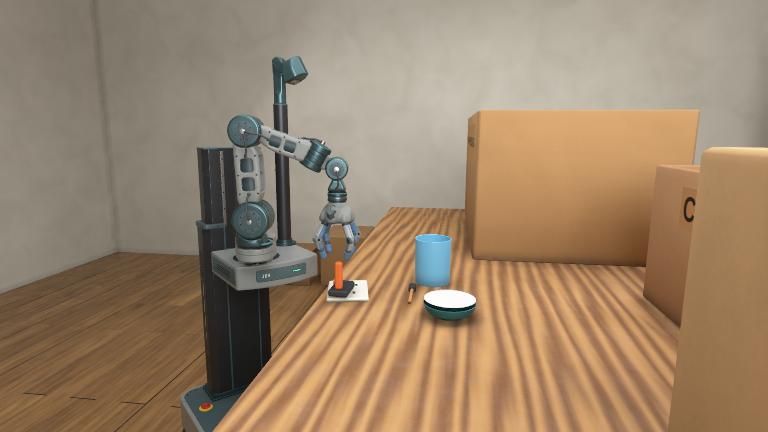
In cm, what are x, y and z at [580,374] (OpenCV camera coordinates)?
(42.5, 34.2, 102.2)

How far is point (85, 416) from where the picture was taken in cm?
211.9

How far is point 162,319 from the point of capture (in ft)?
10.53

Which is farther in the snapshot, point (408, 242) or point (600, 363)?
point (408, 242)

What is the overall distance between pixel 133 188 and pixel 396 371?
182.90 inches

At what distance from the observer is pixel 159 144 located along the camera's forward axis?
15.468 ft

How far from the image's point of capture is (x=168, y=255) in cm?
485.4

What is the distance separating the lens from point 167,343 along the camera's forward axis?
284.9 centimetres

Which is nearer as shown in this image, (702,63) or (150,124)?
(702,63)

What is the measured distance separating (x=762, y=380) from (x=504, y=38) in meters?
4.14

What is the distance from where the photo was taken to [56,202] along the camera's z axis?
13.772ft

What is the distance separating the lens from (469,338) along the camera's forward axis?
1.20 m

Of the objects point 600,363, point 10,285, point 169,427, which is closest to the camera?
point 600,363

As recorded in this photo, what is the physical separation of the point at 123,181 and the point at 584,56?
4563 mm

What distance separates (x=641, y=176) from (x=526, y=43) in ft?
8.77

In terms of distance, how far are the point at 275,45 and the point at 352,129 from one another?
1.05 metres

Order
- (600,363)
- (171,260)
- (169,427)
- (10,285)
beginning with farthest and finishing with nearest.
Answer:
(171,260)
(10,285)
(169,427)
(600,363)

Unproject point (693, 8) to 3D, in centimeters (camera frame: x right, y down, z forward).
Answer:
(252.8, -169.5, 386.4)

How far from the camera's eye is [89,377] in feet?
8.05

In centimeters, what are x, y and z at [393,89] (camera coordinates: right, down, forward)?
(8.6, -115.2, 430.7)

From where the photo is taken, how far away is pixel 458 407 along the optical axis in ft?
2.94

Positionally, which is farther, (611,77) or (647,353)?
(611,77)

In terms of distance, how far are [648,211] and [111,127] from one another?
4.85m
